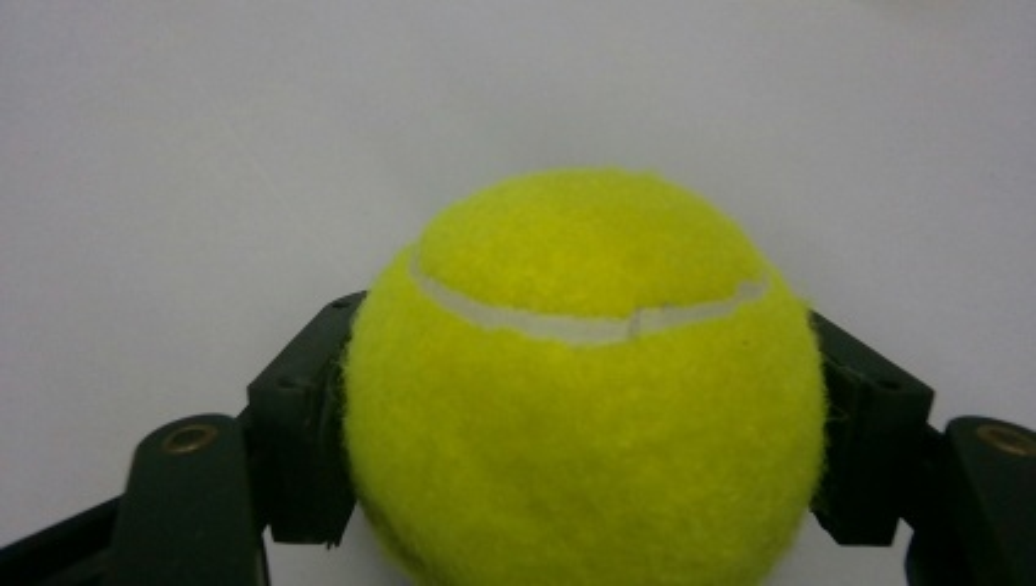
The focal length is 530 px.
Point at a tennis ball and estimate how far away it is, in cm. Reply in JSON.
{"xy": [585, 384], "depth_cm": 5.3}
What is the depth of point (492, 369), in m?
0.055
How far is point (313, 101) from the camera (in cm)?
13.8
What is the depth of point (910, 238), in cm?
12.6
